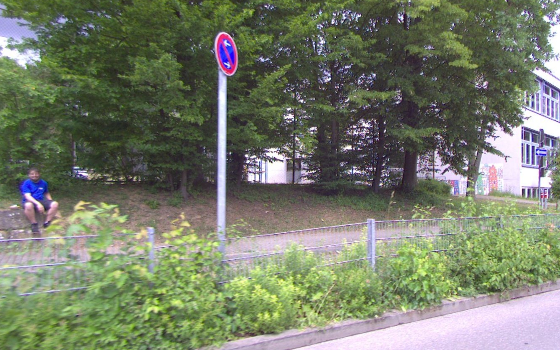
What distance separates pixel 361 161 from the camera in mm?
14590

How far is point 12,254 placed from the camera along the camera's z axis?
25.5ft

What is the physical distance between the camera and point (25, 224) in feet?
27.8

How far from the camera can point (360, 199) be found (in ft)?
48.6

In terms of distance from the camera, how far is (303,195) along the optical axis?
46.7 feet

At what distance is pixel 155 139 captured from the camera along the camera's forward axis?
11.6m

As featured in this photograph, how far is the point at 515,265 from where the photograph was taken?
215 inches

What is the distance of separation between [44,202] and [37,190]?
0.32m

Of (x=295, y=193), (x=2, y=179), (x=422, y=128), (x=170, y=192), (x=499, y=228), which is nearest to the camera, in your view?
(x=499, y=228)

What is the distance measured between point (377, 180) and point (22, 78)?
12.9 m

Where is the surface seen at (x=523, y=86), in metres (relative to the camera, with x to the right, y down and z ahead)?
(8.03, -2.79, 13.22)

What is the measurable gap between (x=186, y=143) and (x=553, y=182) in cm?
2422

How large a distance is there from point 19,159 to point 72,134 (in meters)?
1.25

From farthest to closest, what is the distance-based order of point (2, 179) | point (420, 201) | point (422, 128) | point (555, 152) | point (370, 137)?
point (555, 152) > point (370, 137) > point (420, 201) > point (422, 128) > point (2, 179)

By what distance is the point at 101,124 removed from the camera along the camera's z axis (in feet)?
39.4

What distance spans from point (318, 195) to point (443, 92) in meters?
5.14

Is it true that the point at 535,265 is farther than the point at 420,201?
No

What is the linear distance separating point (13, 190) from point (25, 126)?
161 cm

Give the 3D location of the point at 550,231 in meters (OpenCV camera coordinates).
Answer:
(4.26, 0.85, 6.27)

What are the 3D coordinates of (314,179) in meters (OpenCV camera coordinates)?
(1.30, 0.15, 15.32)

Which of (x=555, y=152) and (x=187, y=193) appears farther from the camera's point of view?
(x=555, y=152)

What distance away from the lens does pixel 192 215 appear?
35.4ft

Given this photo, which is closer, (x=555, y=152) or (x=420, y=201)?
(x=420, y=201)
